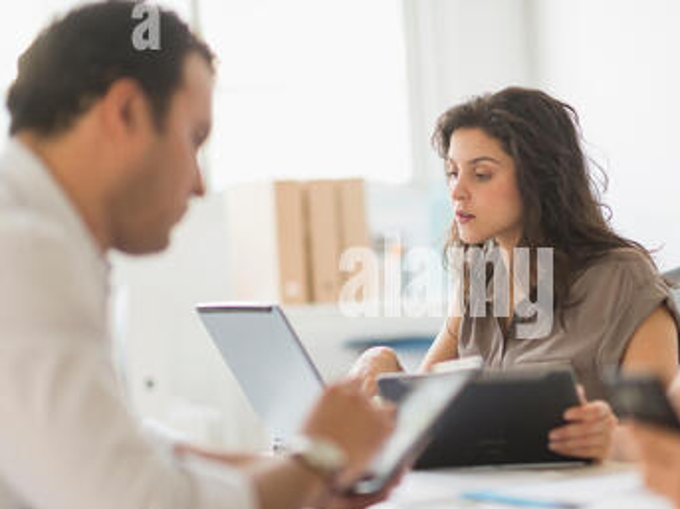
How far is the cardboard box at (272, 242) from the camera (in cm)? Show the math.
Endpoints: (262, 181), (272, 303)
True size ≈ 26.1 cm
Size in pixels = √((272 − 262)² + (303 − 181)²) = 122 px
Focal length ≈ 2070 px
Depth = focal length × true size / size in pixels = 2070 × 26.1 / 122 = 442.8 cm
